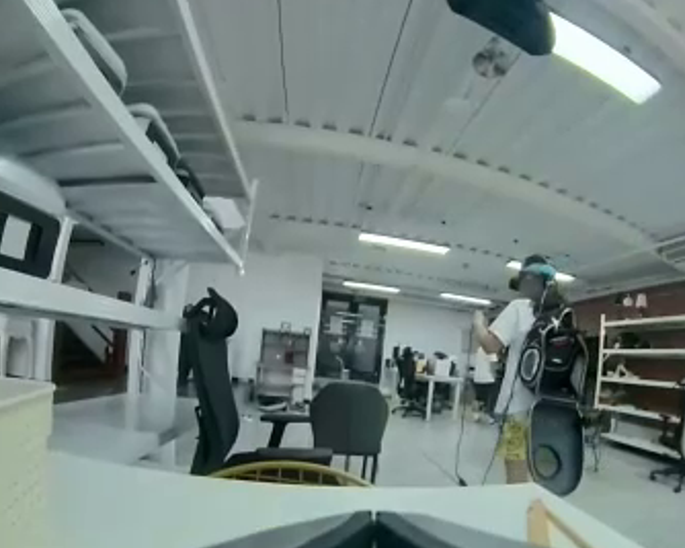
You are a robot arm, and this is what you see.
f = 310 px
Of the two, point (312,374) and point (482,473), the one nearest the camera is point (482,473).
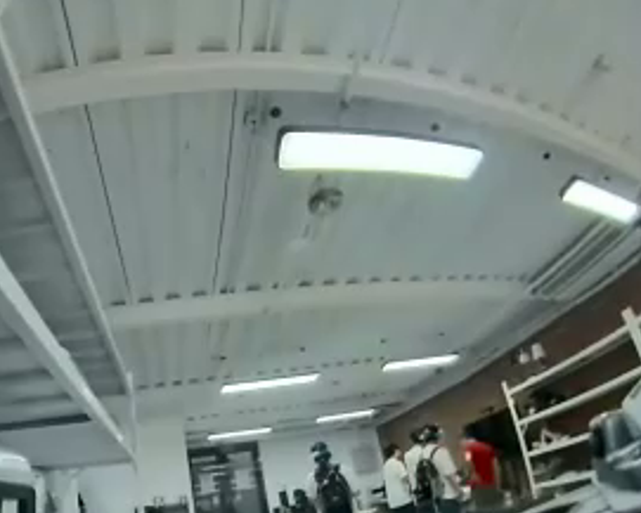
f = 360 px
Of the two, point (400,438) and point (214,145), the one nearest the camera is point (214,145).
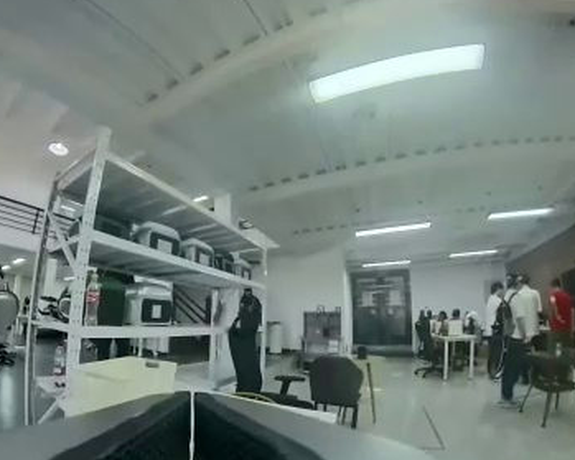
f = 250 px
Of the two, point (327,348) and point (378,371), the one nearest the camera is point (378,371).
